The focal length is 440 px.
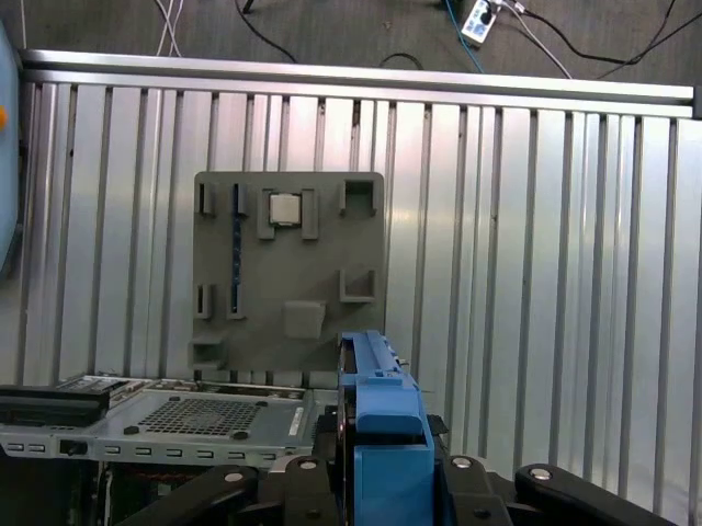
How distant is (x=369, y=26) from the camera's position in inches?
52.90

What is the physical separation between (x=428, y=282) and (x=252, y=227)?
20.2 centimetres

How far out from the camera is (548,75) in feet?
4.42

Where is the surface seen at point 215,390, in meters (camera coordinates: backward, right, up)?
(-0.441, -0.135, -0.125)

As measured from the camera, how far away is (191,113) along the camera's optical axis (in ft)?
1.60

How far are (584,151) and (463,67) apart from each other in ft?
3.26

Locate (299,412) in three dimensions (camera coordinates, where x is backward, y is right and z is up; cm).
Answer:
(-38.8, -4.3, -12.9)

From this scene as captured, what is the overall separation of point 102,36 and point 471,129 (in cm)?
137.2

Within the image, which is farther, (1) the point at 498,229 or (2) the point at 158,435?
(1) the point at 498,229

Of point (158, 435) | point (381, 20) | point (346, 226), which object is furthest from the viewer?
point (381, 20)

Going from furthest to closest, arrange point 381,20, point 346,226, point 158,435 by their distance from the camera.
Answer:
point 381,20 → point 346,226 → point 158,435

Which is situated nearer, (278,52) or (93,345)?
(93,345)

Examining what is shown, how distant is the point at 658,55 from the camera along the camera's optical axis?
135.9 centimetres

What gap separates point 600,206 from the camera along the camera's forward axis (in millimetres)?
488

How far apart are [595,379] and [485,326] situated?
0.448ft

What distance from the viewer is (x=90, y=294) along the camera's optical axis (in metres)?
0.48

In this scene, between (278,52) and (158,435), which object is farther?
(278,52)

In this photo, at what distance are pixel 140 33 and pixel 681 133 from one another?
145.9 centimetres

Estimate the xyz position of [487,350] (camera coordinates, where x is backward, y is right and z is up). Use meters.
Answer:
(-0.485, 0.155, -0.092)

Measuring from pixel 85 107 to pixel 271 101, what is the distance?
0.21 metres

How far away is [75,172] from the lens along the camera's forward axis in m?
0.48

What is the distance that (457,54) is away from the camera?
134.4 centimetres

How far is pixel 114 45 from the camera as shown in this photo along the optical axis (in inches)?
52.98
